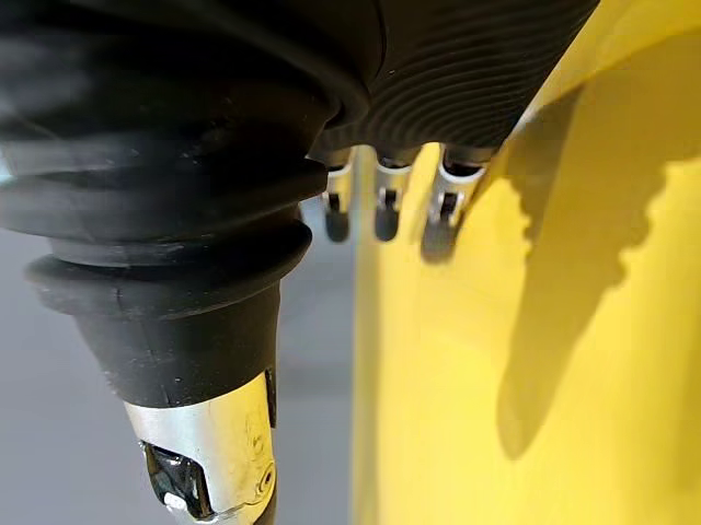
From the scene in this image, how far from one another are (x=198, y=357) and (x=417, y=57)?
72mm

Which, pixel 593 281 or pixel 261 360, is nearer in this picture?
pixel 261 360

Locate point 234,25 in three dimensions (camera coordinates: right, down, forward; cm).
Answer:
(-1.3, -3.0, 3.8)

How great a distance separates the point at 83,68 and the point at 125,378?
0.051 m

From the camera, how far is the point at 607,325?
110mm

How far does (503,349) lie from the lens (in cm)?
15.0

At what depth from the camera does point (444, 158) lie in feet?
0.393

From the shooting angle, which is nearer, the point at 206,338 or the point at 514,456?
the point at 206,338

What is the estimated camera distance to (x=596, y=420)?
11.0 cm

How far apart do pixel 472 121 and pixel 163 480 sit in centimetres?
11.6

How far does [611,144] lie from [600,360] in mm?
73

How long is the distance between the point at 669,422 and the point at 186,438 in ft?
0.419

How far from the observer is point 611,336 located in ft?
0.354

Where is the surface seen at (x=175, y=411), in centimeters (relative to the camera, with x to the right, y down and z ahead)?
(-3.4, 2.7, 6.6)

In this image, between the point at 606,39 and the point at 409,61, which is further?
the point at 606,39

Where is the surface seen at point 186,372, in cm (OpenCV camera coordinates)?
(-3.0, 1.8, 6.3)

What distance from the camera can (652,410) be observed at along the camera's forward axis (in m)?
0.096

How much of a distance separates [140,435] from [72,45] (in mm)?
69

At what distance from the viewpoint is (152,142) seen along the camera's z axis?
0.044 meters

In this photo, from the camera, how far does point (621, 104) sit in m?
0.108

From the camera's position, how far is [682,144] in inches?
3.68
